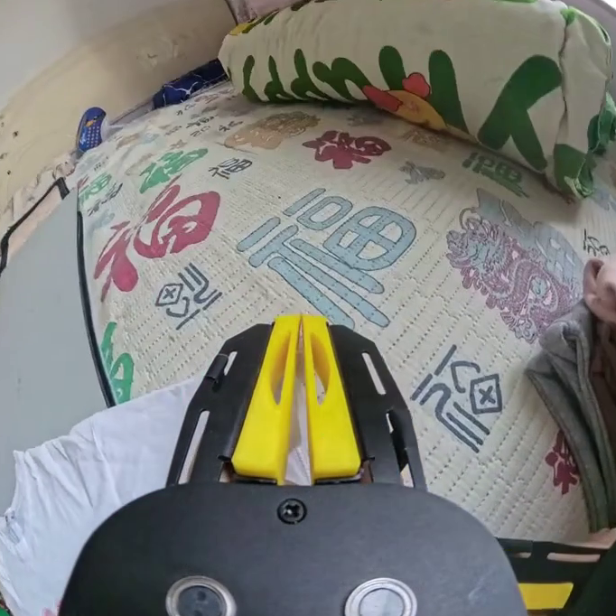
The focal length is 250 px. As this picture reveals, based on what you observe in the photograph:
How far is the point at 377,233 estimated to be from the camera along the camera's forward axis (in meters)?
0.276

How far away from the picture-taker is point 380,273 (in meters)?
0.248

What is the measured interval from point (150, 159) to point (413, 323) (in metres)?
0.765

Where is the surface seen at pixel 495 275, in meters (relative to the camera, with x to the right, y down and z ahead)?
(0.200, -0.035, 0.227)

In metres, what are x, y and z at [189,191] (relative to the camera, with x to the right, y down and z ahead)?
(-0.208, -0.208, 0.393)

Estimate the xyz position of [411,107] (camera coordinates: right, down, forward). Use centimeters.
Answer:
(20.1, -38.6, 37.6)

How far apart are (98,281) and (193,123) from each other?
0.672 m

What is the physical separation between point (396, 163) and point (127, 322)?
44.7cm

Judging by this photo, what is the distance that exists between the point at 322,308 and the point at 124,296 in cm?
26.5

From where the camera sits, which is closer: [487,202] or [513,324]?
[513,324]

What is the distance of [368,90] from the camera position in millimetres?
396

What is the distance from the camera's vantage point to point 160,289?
28.1 cm

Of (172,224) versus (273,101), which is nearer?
(172,224)

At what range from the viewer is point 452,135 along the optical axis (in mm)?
391

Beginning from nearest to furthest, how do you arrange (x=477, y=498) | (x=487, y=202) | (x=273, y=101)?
1. (x=477, y=498)
2. (x=487, y=202)
3. (x=273, y=101)

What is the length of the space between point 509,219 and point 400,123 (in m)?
0.336

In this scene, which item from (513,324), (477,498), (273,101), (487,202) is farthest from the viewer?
(273,101)

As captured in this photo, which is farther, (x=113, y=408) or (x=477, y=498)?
(x=113, y=408)

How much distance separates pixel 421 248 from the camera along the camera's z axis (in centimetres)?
25.7

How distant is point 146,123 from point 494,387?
4.888ft

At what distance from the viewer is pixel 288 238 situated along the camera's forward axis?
0.954 ft

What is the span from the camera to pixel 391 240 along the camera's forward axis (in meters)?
0.268

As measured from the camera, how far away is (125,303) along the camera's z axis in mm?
280
